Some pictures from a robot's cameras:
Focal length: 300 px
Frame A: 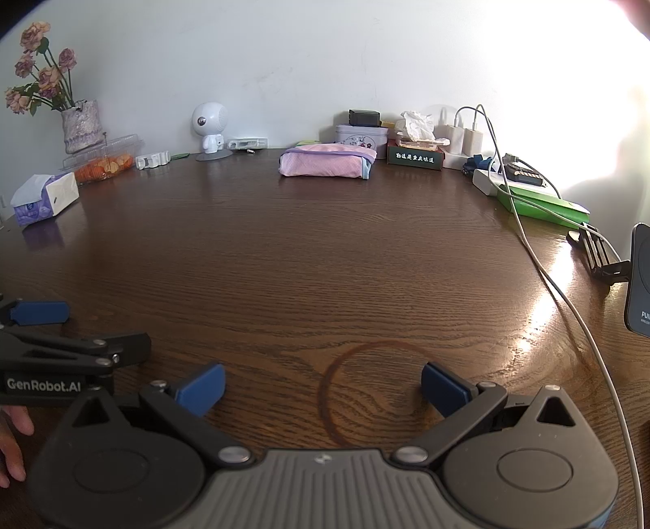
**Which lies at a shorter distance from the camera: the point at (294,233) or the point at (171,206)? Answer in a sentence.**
Pretty sure it's the point at (294,233).

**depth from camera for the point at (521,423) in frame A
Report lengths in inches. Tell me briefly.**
Somewhere near 2.4 in.

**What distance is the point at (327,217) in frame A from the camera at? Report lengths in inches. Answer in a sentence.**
Its depth is about 12.5 in.

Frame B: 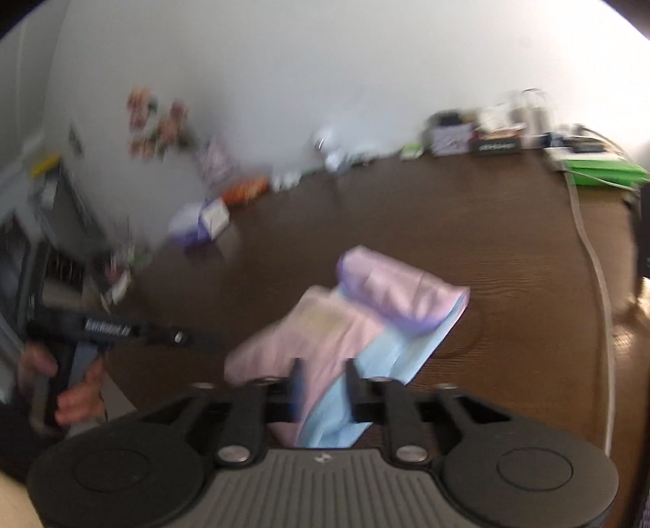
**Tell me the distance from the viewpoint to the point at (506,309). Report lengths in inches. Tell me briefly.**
9.2 in.

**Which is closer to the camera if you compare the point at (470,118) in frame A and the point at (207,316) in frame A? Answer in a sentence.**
The point at (207,316) in frame A sits closer.

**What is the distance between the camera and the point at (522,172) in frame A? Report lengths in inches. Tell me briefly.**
15.2 in or so.

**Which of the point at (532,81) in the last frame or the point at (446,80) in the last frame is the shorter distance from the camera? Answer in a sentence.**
It's the point at (532,81) in the last frame.

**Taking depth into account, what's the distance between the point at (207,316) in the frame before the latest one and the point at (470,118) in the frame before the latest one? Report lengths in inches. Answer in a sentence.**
I'd say 24.1 in.

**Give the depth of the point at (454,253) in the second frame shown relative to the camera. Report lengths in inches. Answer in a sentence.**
The camera is 12.6 in from the point at (454,253) in the second frame shown.

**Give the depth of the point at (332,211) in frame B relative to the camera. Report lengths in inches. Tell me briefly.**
Around 21.9 in.

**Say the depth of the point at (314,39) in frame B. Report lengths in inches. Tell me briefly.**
23.3 in, roughly.

